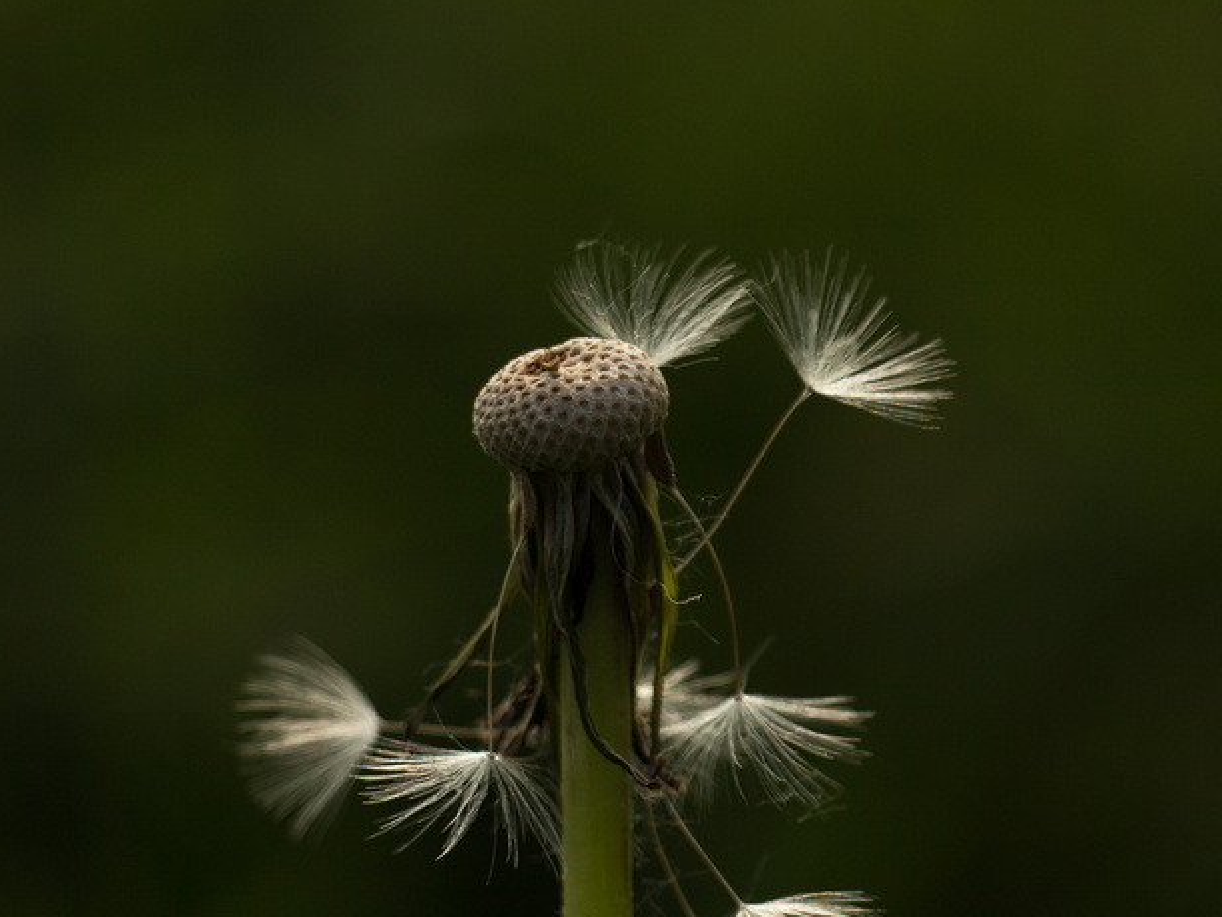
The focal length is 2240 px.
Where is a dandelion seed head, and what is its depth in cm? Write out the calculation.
Pixel: (850, 341)
Edge pixels: (764, 274), (933, 407)
Size in the image = sqrt((933 - 764)**2 + (407 - 274)**2) = 215 px
True size ~ 1.1 cm
Distance from the camera = focal length * true size / size in the image = 2240 * 1.1 / 215 = 11.5 cm
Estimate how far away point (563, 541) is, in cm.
8.1
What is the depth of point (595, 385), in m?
0.079
